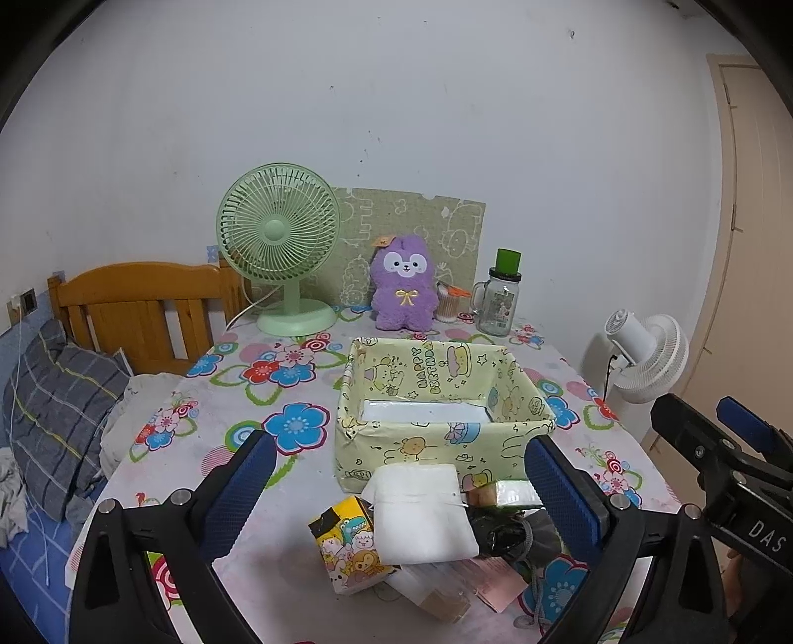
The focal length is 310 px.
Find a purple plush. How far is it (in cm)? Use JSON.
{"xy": [403, 269], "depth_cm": 61.8}
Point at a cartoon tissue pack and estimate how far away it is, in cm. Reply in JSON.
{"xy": [342, 533], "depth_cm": 20.3}
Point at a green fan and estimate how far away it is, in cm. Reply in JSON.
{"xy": [279, 213], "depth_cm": 42.6}
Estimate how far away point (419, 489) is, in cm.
22.1
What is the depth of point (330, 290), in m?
0.726
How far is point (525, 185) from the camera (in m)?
0.633
